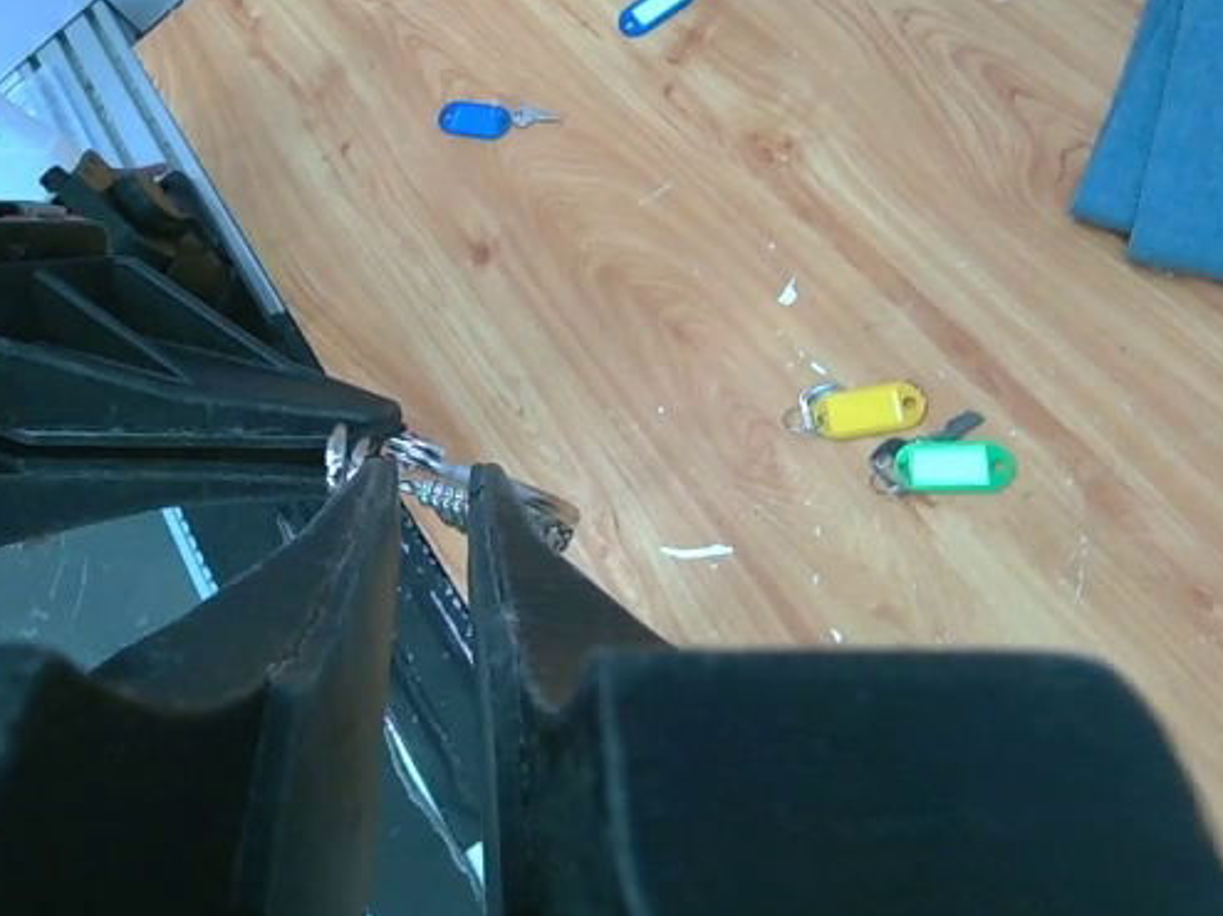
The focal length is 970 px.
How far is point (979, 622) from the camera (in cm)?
41.0
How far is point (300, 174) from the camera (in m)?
0.632
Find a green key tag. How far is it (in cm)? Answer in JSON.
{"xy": [934, 466], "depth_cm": 42.9}
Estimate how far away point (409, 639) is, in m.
0.500
